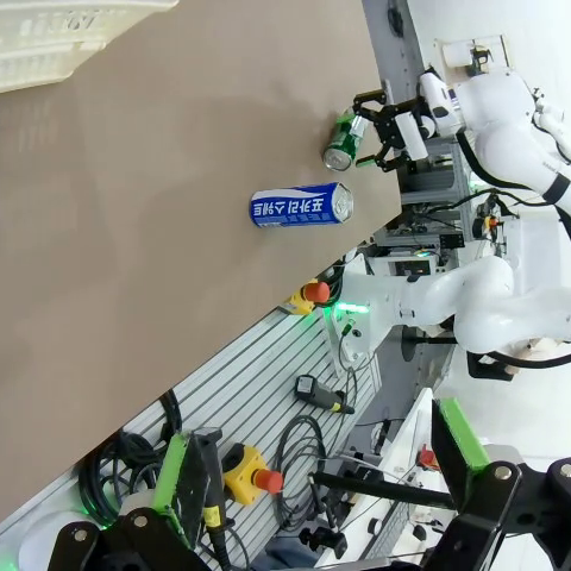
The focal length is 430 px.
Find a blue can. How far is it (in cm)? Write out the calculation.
Position in the image: (301, 207)
Edge pixels: (248, 213), (352, 201)
Size in the image = sqrt((352 - 248)^2 + (213 - 201)^2) = 105 px
Actual size: about 14.1 cm
Depth = focal length * actual size / size in the image = 430 * 14.1 / 105 = 57.7 cm
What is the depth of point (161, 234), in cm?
44.9
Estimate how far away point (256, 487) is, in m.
0.70
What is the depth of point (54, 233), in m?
0.34
